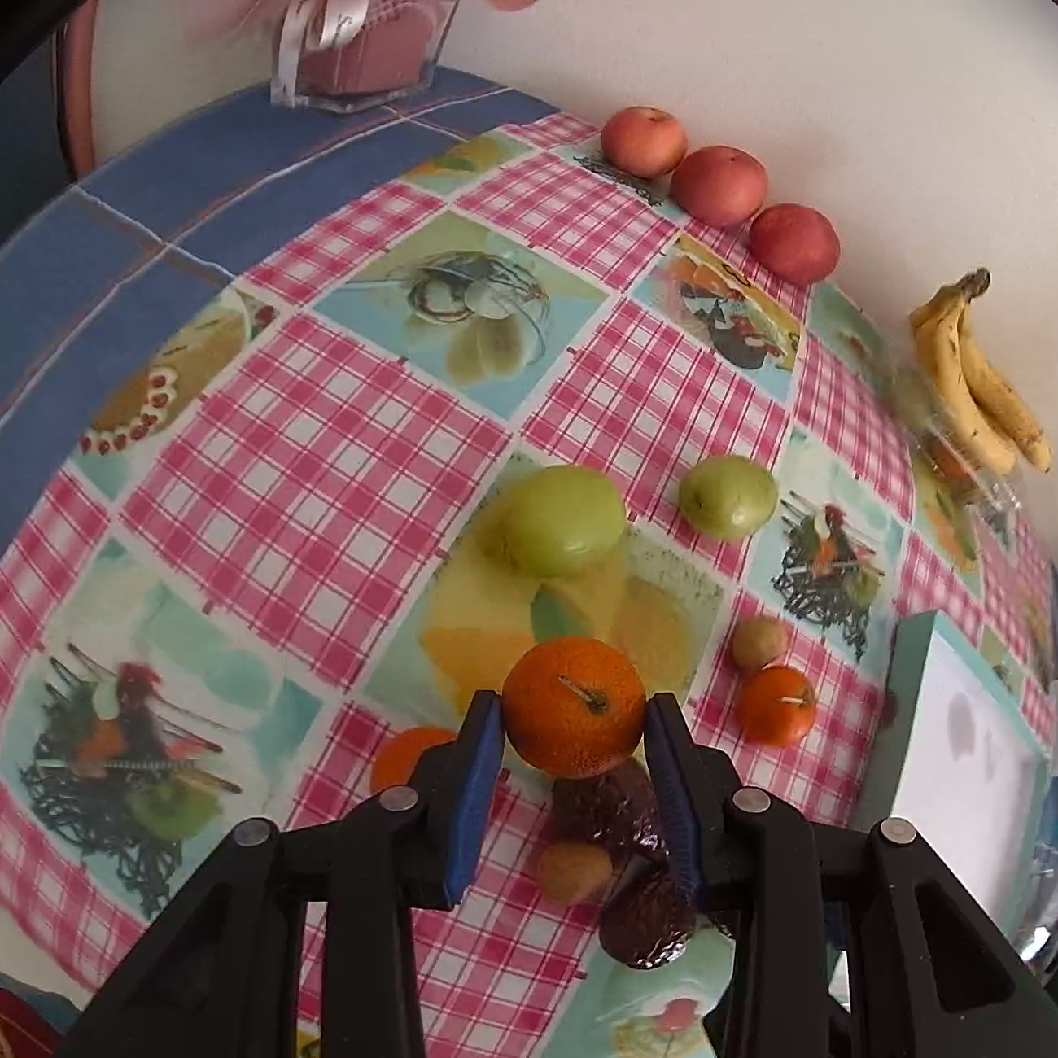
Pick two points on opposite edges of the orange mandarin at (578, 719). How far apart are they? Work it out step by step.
Real size ≈ 3.6 cm
Endpoints: (564, 637), (588, 777)
Size in pixels = √((588 - 564)² + (777 - 637)²) = 142 px
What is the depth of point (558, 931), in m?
0.15
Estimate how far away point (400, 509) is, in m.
0.18
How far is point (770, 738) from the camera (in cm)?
18.8
